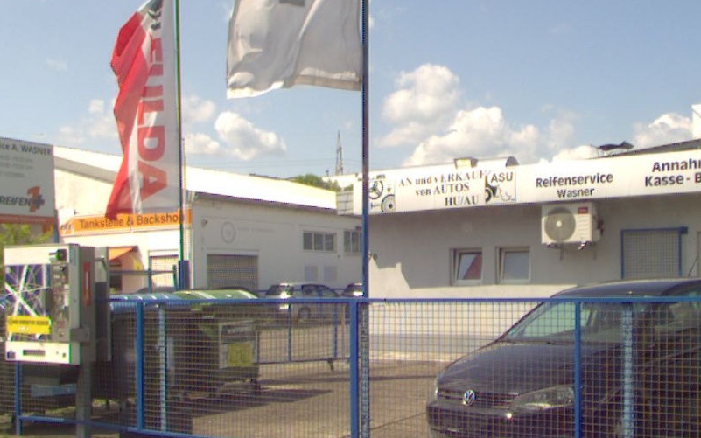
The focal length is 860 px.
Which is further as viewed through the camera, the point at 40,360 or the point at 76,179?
the point at 76,179

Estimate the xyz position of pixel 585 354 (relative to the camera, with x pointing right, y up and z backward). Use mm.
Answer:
(1471, -811, -5239)

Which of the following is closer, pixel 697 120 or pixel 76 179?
pixel 76 179

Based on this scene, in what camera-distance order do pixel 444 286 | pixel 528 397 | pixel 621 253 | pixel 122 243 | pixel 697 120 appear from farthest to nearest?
pixel 697 120 > pixel 122 243 > pixel 444 286 > pixel 621 253 > pixel 528 397

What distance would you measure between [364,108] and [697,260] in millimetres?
9456

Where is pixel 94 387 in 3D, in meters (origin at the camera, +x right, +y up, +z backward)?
(-2.33, -1.49, -7.89)

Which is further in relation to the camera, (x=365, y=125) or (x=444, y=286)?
(x=444, y=286)

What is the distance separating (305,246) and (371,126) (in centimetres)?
2946

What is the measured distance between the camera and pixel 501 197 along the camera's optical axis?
1510 cm

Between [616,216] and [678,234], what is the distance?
3.64 feet

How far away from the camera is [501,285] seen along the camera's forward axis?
15.8 m

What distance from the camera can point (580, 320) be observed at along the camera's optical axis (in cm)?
528

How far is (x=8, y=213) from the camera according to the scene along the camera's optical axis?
35.4 feet

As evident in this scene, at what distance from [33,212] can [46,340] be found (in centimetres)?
369

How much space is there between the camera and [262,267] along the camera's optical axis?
33.3m

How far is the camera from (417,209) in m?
16.1

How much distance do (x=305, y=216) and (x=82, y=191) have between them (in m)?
8.70

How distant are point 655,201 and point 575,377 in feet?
32.0

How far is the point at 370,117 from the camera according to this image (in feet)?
20.7

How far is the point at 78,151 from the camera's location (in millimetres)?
41569

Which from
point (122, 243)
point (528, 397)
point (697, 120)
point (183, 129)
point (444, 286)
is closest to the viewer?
point (528, 397)

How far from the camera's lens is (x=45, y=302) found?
7.74 meters

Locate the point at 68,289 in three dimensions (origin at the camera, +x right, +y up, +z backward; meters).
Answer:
(-2.46, -0.61, -7.66)
